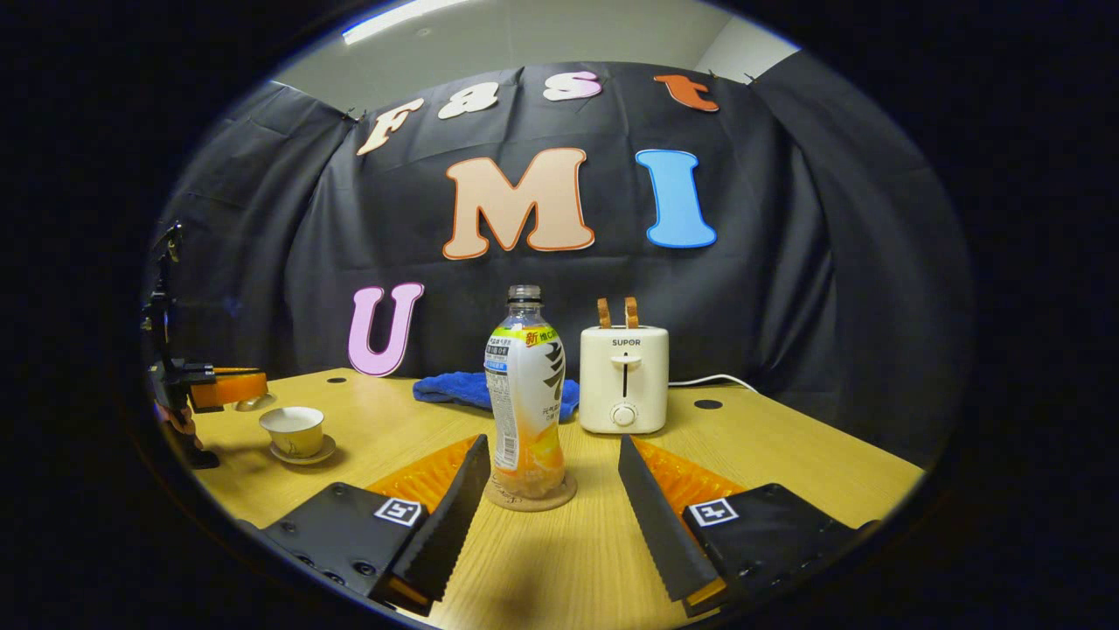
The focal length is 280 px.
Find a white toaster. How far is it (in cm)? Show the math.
Position in the image: (623, 353)
Opposite edges: (580, 379), (668, 379)
Span in pixels = 668 - 580 = 88 px
Physical span ≈ 12.4 cm
Distance = focal length · physical span / span in pixels = 280 · 12.4 / 88 = 39.5 cm
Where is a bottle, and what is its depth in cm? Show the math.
Position in the image: (526, 366)
Opposite edges: (489, 392), (561, 392)
Span in pixels = 561 - 489 = 72 px
Physical span ≈ 5.4 cm
Distance = focal length · physical span / span in pixels = 280 · 5.4 / 72 = 21.0 cm
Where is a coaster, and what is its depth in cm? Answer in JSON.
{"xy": [557, 497], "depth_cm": 21.7}
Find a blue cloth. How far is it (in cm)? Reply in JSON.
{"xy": [460, 386], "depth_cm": 48.4}
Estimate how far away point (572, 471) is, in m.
0.281
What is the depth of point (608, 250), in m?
0.624
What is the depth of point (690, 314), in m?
0.586
